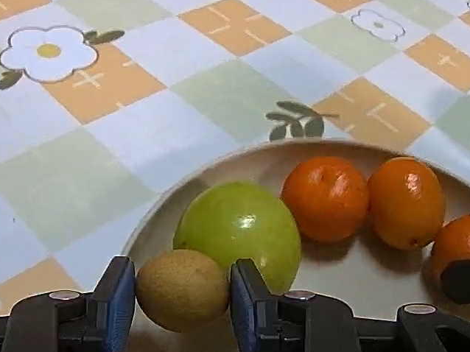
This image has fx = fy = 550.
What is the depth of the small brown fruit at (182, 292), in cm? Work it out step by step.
Actual span ≈ 2.4 cm
Opposite edges: (182, 250), (182, 333)
Span in pixels = 333 - 250 = 83 px
Depth = focal length * actual span / span in pixels = 550 * 2.4 / 83 = 15.9 cm
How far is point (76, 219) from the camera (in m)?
0.23
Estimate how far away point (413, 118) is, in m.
0.31
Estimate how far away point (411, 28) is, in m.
0.39
